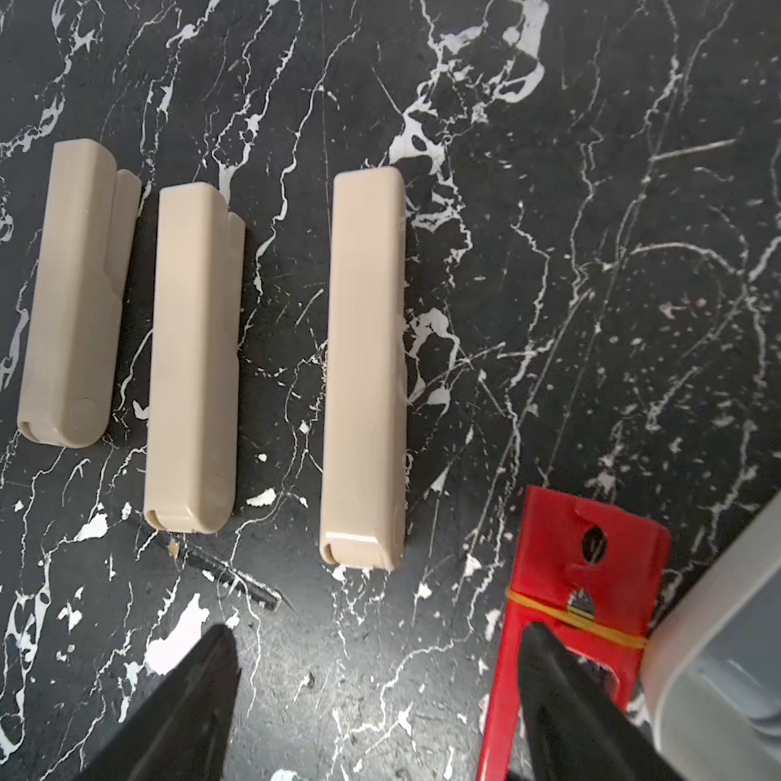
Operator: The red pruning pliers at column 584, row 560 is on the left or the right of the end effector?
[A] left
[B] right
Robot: B
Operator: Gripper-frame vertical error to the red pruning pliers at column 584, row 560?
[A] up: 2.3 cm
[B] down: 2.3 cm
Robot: B
